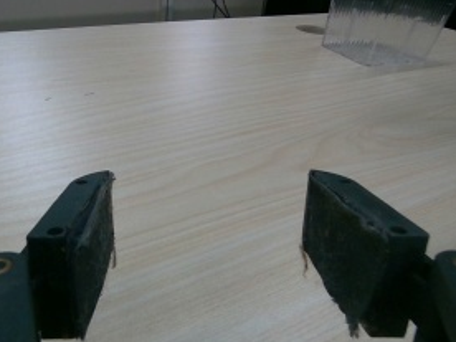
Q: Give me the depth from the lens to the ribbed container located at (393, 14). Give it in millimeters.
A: Estimated at 389 mm.
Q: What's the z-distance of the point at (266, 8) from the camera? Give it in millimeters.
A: I'd estimate 1564 mm.
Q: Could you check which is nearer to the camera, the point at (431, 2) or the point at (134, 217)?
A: The point at (134, 217), it seems.
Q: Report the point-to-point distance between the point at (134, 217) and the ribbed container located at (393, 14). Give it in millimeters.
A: It comes to 353 mm.
